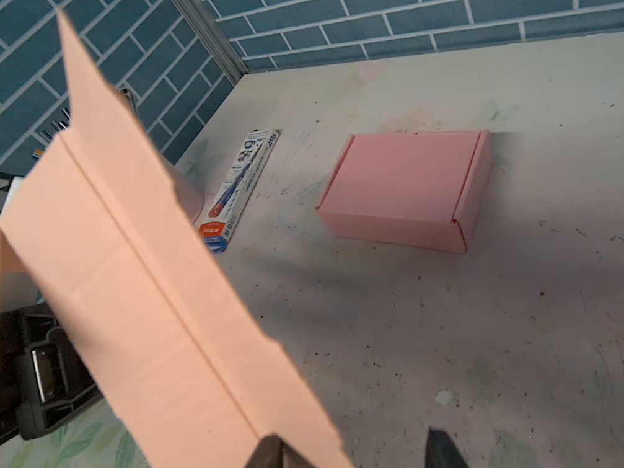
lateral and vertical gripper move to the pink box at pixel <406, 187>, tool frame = 5.9 cm to the right, 7.0 cm down
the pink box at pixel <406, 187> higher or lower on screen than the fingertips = higher
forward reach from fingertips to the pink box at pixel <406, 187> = 30.2 cm
